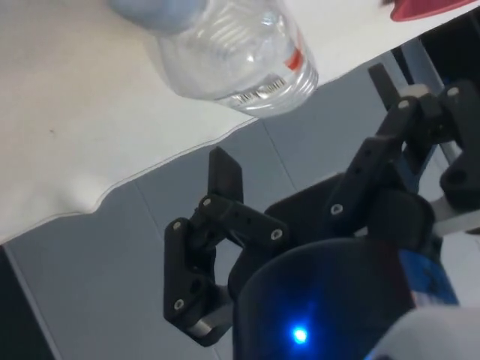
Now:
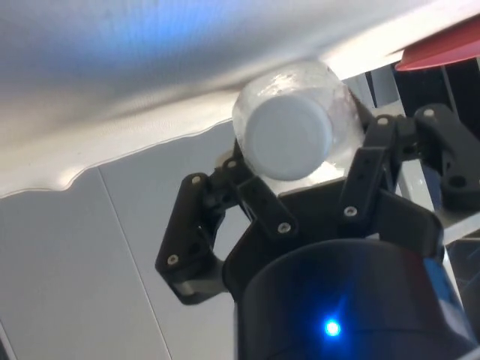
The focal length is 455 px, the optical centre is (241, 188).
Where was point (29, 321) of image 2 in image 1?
out of view
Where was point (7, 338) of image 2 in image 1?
out of view
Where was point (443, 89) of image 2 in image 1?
out of view
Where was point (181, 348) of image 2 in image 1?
out of view
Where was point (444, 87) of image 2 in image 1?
out of view
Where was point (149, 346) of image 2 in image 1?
out of view
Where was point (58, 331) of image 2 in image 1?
out of view
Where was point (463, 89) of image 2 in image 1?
out of view
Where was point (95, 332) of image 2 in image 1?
out of view
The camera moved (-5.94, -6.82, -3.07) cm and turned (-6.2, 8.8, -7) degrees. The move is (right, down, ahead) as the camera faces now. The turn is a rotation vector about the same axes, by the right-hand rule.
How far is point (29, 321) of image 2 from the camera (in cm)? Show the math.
Match in image 1: out of view, so can't triangulate
Depth by eye ≈ 113.6 cm
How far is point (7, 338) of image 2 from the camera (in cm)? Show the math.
Match in image 1: out of view, so can't triangulate
Depth by eye ≈ 113.5 cm
